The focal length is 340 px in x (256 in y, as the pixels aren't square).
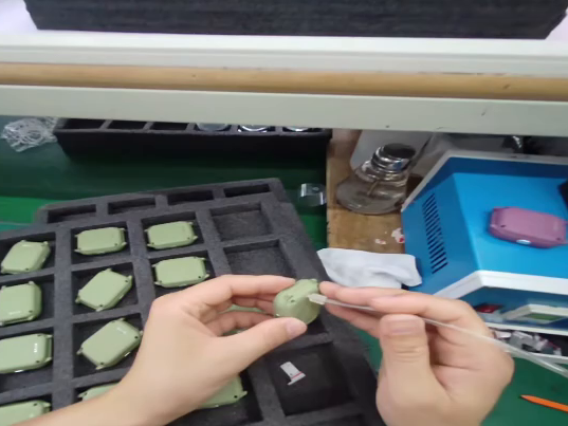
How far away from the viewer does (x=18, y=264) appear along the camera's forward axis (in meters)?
0.289

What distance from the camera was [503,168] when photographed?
36.2 centimetres

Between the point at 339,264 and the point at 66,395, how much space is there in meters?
0.300

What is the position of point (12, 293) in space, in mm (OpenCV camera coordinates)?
(-248, 94, 264)

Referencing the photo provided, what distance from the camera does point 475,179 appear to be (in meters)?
0.347

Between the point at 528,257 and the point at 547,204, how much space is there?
7.6cm

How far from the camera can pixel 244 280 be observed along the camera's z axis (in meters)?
0.207

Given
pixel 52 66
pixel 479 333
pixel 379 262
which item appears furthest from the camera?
pixel 379 262

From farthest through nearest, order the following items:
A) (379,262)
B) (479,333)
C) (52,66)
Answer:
(379,262) > (52,66) > (479,333)

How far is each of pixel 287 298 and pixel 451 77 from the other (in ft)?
0.674

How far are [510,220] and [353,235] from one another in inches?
6.28

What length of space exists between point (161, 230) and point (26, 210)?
0.275 metres

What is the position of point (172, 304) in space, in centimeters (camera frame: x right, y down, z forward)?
(-6.5, 7.0, 18.5)

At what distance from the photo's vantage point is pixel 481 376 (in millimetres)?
174

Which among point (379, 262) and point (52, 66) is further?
point (379, 262)

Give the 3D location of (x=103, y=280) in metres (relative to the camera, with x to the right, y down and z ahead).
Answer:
(-0.169, 0.081, 0.288)

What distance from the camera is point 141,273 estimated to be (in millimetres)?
293

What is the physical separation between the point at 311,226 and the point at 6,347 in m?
0.366

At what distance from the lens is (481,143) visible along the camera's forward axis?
0.558 m

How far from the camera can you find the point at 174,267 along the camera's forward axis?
0.309m

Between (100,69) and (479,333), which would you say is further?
(100,69)

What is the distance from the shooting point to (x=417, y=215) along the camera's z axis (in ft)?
1.331
